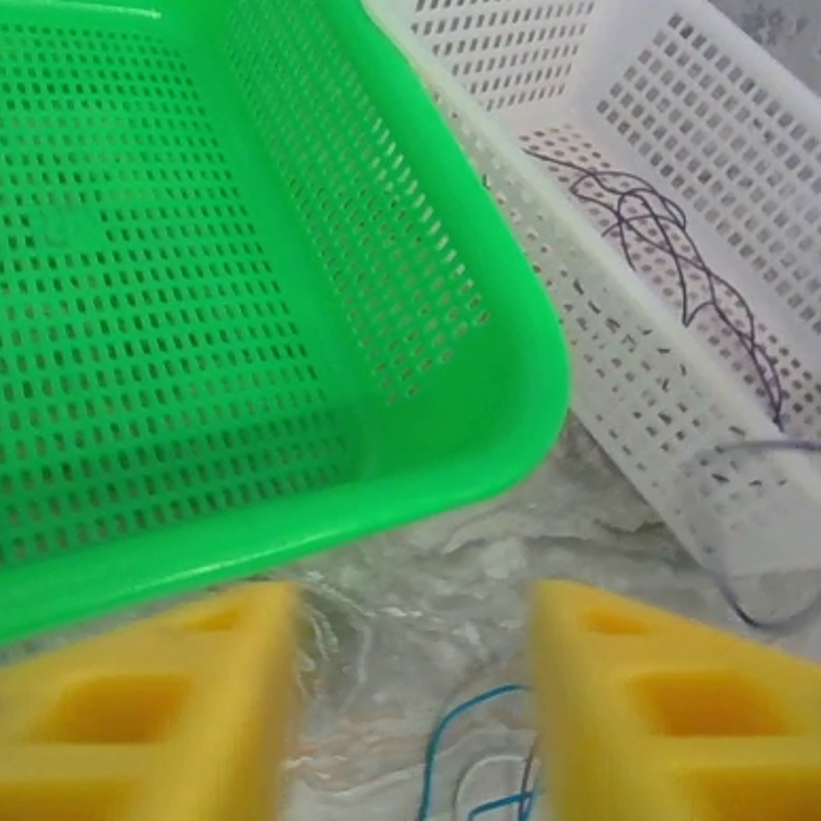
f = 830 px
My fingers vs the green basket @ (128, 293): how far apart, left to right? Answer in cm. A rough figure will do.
12 centimetres to the left, approximately.
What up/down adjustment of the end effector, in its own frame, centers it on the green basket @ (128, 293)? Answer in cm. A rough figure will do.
The gripper should go 7 centimetres down.
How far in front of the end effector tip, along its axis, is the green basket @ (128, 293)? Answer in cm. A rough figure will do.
It's 25 centimetres.
